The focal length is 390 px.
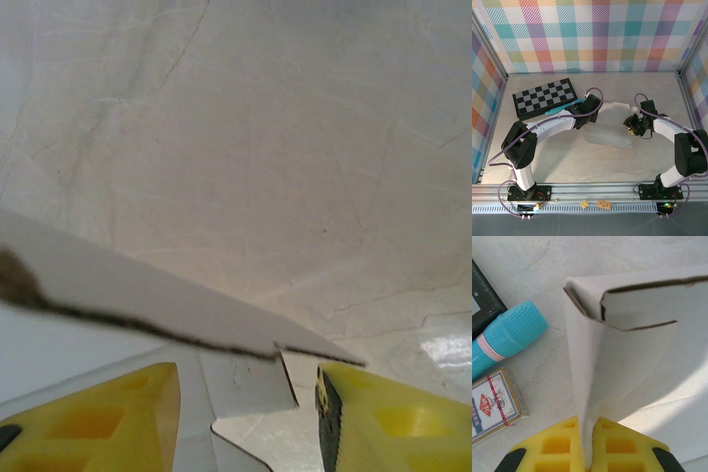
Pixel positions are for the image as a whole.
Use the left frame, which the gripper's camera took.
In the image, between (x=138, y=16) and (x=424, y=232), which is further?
(x=138, y=16)

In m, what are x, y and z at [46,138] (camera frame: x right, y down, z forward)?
(-0.085, -0.043, 0.173)

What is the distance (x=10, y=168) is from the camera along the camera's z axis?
7.95 inches

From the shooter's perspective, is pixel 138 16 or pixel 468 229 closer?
pixel 468 229

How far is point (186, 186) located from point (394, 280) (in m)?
0.074

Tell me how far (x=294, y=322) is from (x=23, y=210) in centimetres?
16.4

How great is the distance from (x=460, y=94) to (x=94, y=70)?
0.393 feet

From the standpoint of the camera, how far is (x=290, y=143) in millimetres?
106

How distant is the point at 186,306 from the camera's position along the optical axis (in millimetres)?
157

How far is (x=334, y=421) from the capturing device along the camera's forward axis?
7.6 centimetres

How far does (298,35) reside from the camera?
0.311 feet

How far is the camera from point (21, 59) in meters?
0.163

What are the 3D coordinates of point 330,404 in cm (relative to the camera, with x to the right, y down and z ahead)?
(1.9, 3.4, 7.8)

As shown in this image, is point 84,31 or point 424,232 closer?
point 424,232

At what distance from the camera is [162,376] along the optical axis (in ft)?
0.270

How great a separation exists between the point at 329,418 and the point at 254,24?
0.096 m

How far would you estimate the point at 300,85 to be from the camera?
0.099 m

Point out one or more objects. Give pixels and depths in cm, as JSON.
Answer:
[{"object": "box", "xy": [245, 378], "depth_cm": 14.8}]
